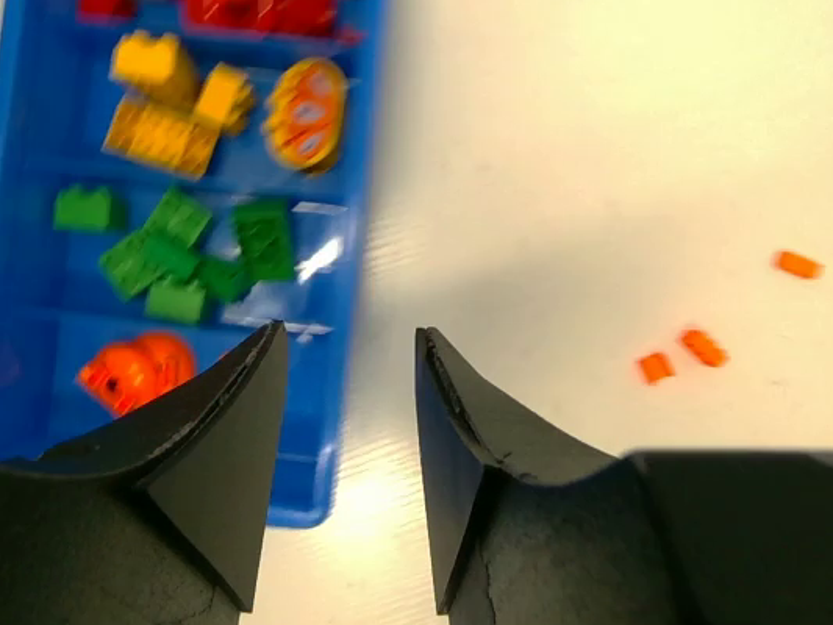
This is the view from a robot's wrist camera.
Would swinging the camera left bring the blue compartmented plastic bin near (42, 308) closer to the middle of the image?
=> yes
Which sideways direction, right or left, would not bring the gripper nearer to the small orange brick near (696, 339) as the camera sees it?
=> left
